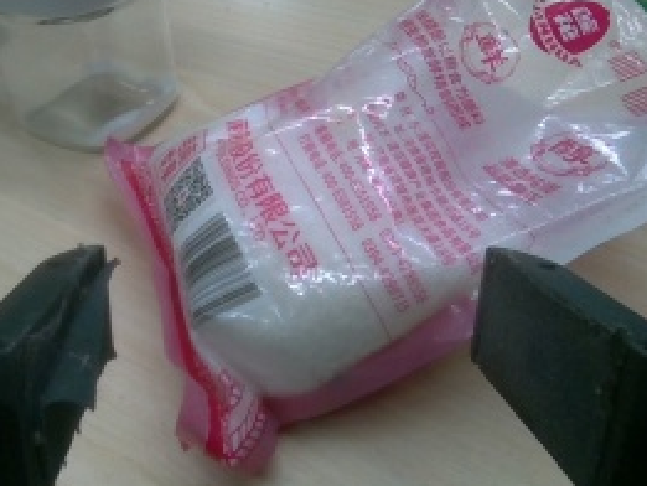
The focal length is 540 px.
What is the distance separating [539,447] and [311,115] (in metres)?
0.118

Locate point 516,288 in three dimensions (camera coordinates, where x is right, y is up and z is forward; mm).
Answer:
(30, -7, 90)

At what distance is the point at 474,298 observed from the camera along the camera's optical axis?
14.6 cm

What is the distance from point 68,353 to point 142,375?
0.104 metres

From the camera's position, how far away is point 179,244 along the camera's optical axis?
157 mm

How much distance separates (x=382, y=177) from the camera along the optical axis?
0.493ft

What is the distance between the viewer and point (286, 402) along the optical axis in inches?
5.86

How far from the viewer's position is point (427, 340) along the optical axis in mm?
148

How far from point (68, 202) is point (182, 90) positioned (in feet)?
0.333

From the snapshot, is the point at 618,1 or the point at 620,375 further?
the point at 618,1

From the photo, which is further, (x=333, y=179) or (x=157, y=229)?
(x=157, y=229)

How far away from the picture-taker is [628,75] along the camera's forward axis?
18.1cm

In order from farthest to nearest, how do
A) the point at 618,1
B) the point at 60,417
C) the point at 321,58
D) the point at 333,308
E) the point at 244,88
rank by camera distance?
1. the point at 321,58
2. the point at 244,88
3. the point at 618,1
4. the point at 333,308
5. the point at 60,417

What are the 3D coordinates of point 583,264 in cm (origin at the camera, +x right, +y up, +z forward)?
(9.7, -0.8, 21.9)

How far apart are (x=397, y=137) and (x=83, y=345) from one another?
107 mm

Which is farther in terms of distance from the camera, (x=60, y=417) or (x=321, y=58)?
(x=321, y=58)

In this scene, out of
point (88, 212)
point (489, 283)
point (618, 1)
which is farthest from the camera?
point (88, 212)

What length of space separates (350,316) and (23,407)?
0.298ft

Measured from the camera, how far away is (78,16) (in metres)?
0.199

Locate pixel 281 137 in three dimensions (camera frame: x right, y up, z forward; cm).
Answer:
(-1.3, 3.1, 15.9)

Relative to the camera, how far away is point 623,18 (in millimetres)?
185

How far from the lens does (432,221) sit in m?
0.147

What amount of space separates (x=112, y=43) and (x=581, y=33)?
176mm
